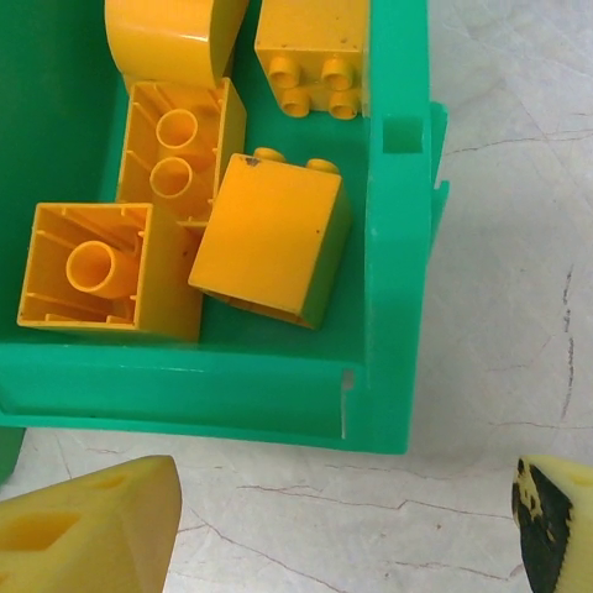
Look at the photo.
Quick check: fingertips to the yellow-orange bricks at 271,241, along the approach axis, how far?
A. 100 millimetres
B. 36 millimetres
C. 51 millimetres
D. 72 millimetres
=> C
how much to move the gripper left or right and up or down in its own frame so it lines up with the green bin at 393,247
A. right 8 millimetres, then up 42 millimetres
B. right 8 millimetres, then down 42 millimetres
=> A
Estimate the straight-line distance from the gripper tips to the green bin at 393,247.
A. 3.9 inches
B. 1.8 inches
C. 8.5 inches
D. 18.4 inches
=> B
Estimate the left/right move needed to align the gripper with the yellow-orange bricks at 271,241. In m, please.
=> Left 0.019 metres
